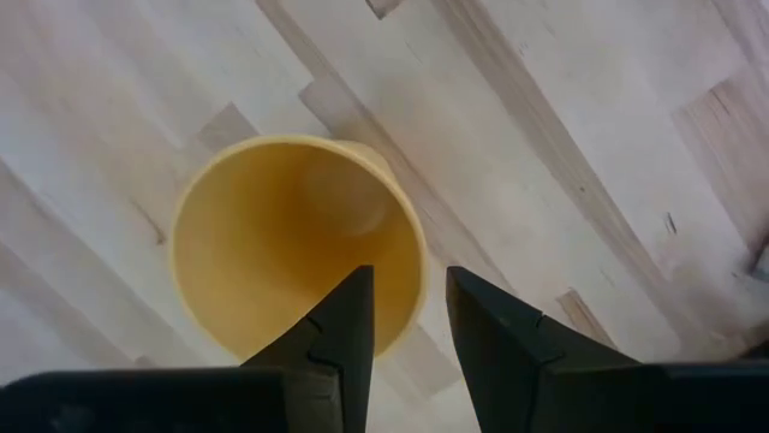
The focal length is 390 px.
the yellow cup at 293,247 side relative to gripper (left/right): left
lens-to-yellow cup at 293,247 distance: 0.200 m
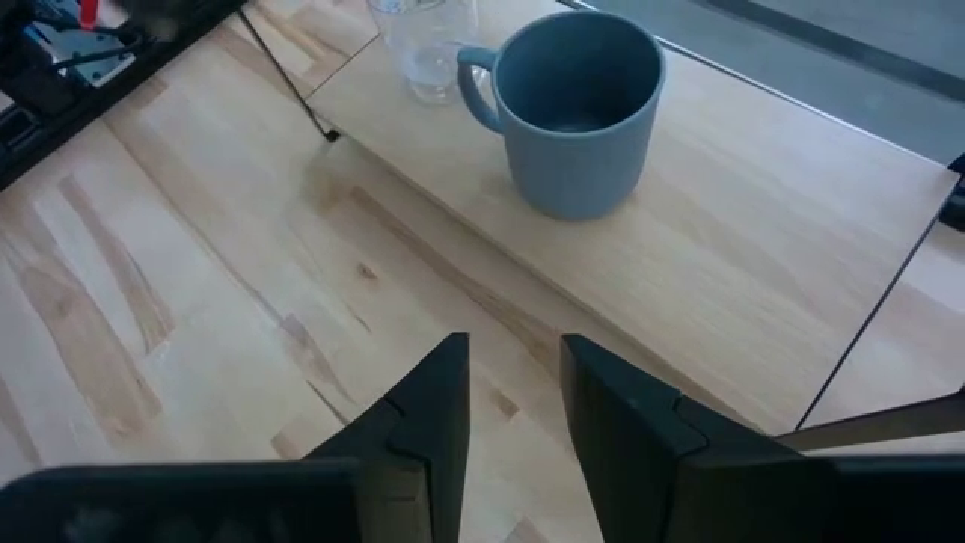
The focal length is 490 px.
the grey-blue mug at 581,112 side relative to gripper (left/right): right
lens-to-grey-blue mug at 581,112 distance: 0.317 m
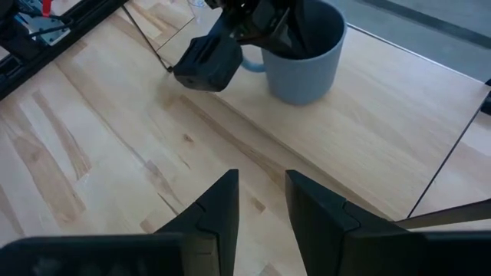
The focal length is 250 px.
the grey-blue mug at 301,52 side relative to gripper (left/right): right
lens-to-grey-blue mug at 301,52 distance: 0.237 m
